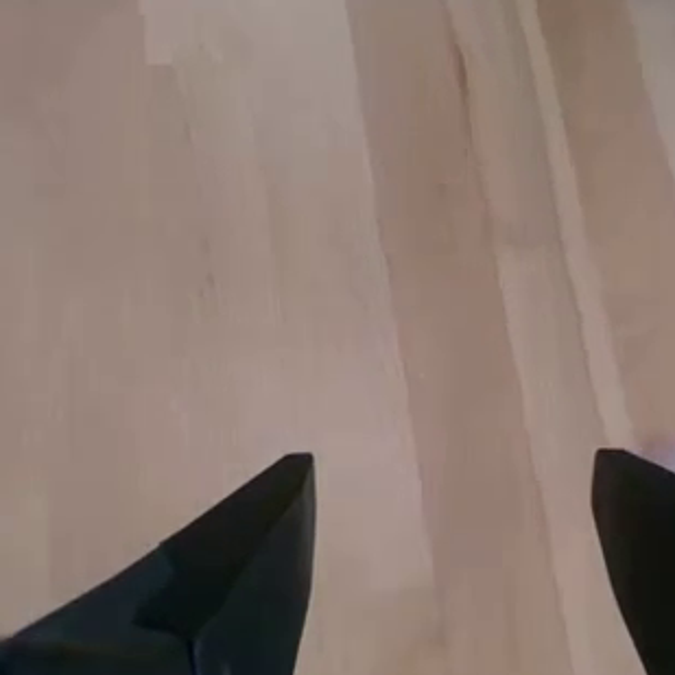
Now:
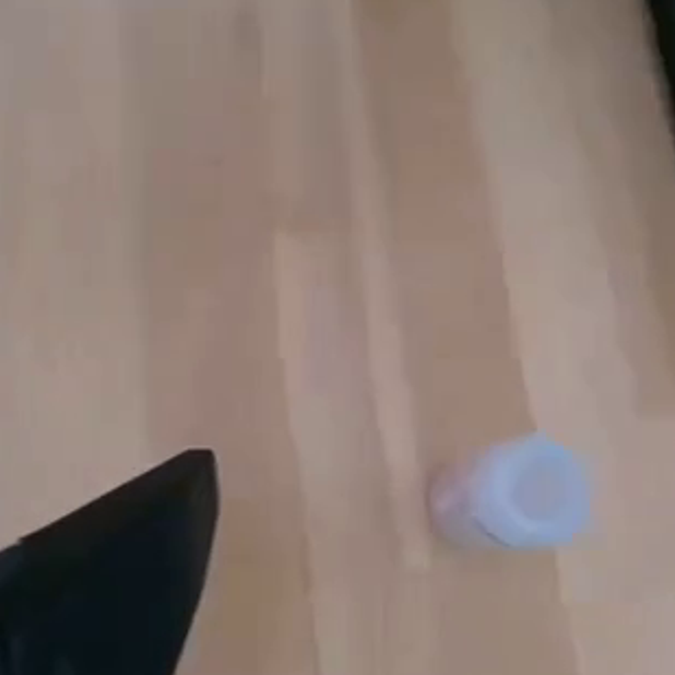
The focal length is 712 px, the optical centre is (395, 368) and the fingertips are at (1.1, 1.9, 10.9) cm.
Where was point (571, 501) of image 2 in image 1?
out of view
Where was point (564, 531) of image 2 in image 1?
out of view
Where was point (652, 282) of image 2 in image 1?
out of view
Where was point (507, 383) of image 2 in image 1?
out of view
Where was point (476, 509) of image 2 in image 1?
out of view
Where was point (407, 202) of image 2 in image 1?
[604, 212]
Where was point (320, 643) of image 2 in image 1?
[563, 598]
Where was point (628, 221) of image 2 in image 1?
out of view
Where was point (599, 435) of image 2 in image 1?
out of view
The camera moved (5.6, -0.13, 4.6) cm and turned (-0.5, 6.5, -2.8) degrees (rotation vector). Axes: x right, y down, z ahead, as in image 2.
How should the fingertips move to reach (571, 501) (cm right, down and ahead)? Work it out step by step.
Match in image 1: out of view, so can't triangulate
Estimated depth ≈ 21.1 cm
Right of the camera = (x − centre x) × depth / focal length = (571 − 395) × 21.1 / 712 = 5.2 cm
Down from the camera = (y − centre y) × depth / focal length = (501 − 368) × 21.1 / 712 = 3.9 cm
From the fingertips = (right, down, depth) − fingertips = (5.2, 3.9, 21.1) − (1.1, 1.9, 10.9) = (4.1, 2.0, 10.2) cm
Would the fingertips close on that exact spot? no
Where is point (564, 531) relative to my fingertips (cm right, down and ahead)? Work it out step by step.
Match in image 1: out of view, so can't triangulate
Estimated depth ≈ 21.0 cm
Right of the camera = (x − centre x) × depth / focal length = (564 − 395) × 21.0 / 712 = 5.0 cm
Down from the camera = (y − centre y) × depth / focal length = (531 − 368) × 21.0 / 712 = 4.8 cm
From the fingertips = (right, down, depth) − fingertips = (5.0, 4.8, 21.0) − (1.1, 1.9, 10.9) = (3.9, 2.9, 10.1) cm
Would the fingertips close on that exact spot? no
